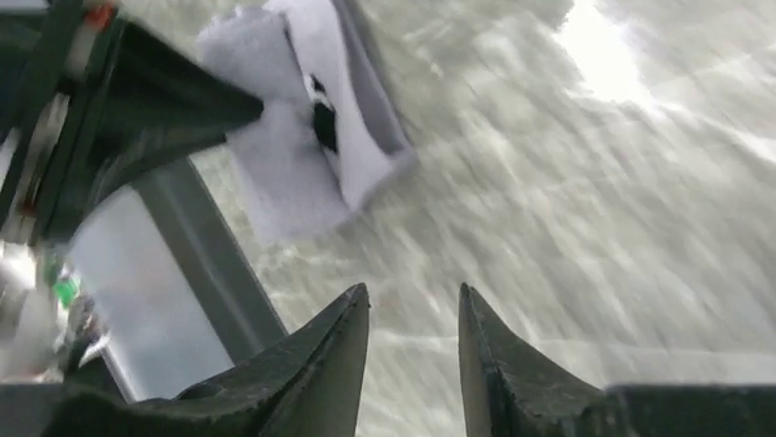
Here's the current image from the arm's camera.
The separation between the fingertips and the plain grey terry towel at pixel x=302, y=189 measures 15.1cm.
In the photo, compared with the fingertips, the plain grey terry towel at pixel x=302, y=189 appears higher.
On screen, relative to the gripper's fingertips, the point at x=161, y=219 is higher.
